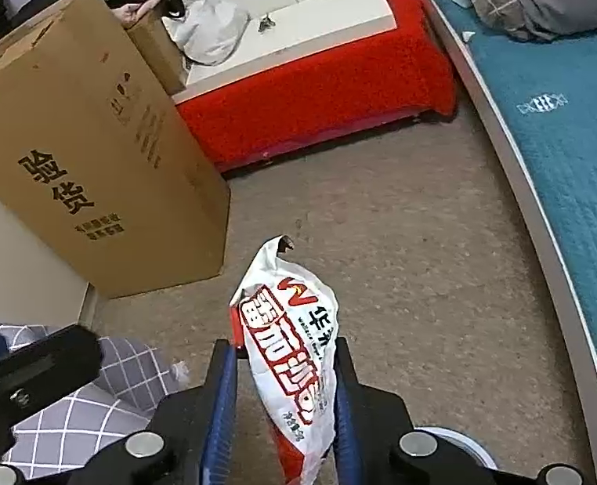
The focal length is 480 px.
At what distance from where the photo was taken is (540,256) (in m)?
0.740

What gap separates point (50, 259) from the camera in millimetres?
1318

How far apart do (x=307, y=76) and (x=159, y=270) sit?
2.286 ft

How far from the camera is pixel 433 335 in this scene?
3.425ft

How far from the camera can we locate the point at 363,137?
1.513m

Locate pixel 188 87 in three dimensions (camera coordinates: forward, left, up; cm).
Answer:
(134.4, 32.1, 45.6)

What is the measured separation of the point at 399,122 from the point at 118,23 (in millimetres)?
900

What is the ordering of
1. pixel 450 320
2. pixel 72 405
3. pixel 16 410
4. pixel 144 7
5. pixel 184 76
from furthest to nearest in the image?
pixel 184 76 → pixel 144 7 → pixel 450 320 → pixel 72 405 → pixel 16 410

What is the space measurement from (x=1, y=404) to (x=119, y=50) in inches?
46.12

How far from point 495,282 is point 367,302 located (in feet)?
1.032

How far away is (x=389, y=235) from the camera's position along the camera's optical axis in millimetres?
1260

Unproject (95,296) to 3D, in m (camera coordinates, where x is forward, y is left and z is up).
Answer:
(1.493, 0.667, -0.181)

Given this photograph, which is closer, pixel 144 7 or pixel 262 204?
pixel 144 7

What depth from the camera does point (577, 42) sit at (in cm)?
81.6

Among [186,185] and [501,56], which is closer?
[501,56]

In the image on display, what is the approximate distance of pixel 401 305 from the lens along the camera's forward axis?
3.677ft

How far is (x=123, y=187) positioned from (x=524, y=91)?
0.923 m

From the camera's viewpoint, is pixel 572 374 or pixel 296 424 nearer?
pixel 296 424

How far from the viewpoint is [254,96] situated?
52.16 inches

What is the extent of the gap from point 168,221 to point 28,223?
0.420 m

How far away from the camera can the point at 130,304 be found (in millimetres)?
1450

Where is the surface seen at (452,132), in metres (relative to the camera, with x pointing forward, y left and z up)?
(1.393, -0.470, 0.333)

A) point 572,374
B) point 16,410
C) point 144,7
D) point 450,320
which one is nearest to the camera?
point 16,410
